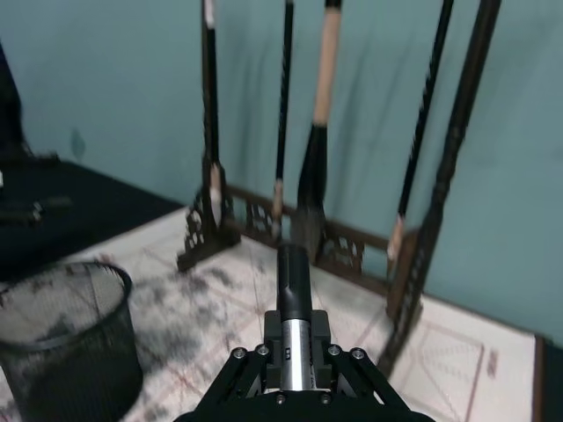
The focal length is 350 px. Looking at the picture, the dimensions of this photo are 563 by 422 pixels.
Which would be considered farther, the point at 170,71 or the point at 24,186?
the point at 24,186

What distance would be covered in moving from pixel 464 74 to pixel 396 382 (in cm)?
24.5

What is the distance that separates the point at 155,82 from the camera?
559 mm

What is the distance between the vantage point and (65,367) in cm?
20.9

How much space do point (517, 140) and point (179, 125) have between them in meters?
0.46

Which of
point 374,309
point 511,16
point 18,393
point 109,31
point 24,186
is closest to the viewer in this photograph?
point 18,393

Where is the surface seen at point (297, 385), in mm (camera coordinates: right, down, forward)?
(8, 71, 141)

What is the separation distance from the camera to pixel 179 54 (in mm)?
509

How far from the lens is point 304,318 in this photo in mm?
159

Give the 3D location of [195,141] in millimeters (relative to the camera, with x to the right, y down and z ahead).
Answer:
(-134, -113, 554)

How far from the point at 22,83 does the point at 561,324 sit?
1.07m

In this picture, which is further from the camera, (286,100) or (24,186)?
(24,186)

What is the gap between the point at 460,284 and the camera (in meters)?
0.39

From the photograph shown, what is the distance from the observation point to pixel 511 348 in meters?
0.33

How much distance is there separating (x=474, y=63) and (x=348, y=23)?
186 mm

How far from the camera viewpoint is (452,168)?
0.805 ft

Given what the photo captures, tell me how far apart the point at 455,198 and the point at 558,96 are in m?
0.12

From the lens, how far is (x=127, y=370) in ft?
0.83

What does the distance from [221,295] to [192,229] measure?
88 mm

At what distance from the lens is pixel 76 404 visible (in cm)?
22.4

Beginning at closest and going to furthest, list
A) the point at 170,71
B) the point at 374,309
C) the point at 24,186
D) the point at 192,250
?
1. the point at 374,309
2. the point at 192,250
3. the point at 170,71
4. the point at 24,186

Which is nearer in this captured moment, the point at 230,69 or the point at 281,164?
the point at 281,164

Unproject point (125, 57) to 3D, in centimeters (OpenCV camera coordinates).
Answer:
(-25.8, -25.8, 57.7)
